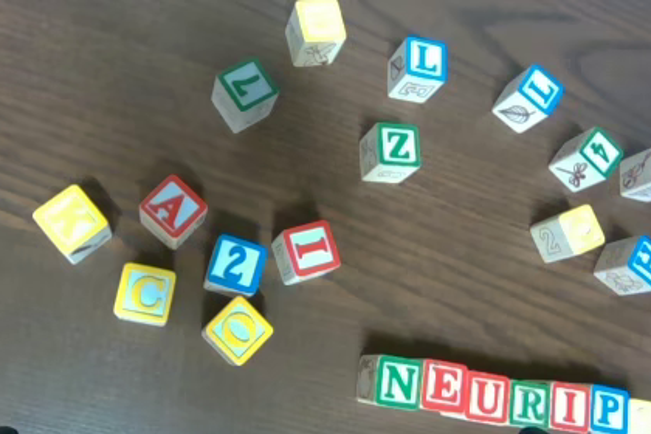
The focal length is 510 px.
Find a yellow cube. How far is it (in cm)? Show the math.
Pixel: (239, 330)
Opposite edges: (218, 351), (258, 312)
Size in pixels = √((258 − 218)² + (351 − 312)²) = 56 px
True size ≈ 3.2 cm
Distance = focal length × true size / size in pixels = 510 × 3.2 / 56 = 29.1 cm
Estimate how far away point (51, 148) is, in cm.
31.4
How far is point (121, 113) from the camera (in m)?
0.326
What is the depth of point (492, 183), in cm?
37.5
